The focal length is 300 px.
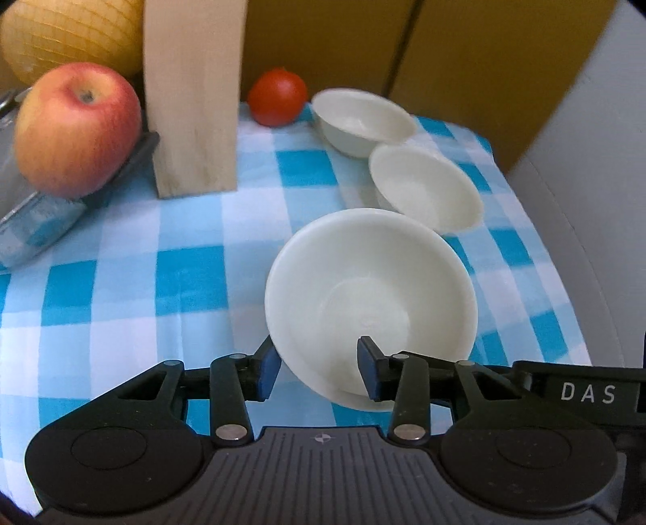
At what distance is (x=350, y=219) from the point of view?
166 millimetres

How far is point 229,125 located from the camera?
8.20 inches

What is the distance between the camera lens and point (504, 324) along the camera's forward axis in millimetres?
249

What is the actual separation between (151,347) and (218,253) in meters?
0.089

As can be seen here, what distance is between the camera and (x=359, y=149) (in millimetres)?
284

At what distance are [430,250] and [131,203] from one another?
24.9cm

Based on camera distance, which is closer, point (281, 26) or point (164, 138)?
point (164, 138)

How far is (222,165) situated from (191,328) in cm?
13.4

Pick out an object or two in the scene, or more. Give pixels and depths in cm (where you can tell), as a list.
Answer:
- large white bowl [371, 299]: 17.1 cm
- red apple [76, 129]
- wooden knife block [194, 97]: 18.0 cm
- netted yellow melon [69, 36]
- blue-checked cloth [133, 250]: 21.0 cm
- tomato [277, 97]: 28.0 cm

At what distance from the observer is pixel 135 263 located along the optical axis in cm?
20.6

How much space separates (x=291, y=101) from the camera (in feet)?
0.945

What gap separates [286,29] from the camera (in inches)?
10.26

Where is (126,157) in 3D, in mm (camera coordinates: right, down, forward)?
(-118, -69, 145)

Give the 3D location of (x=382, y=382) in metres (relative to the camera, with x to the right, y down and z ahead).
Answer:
(0.022, 0.039, 0.101)

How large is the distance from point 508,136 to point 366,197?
41.3cm

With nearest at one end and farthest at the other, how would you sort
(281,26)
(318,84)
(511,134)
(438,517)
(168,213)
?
(438,517) < (168,213) < (281,26) < (318,84) < (511,134)

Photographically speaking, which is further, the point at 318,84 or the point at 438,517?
the point at 318,84

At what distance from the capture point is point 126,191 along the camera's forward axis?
23.5 centimetres
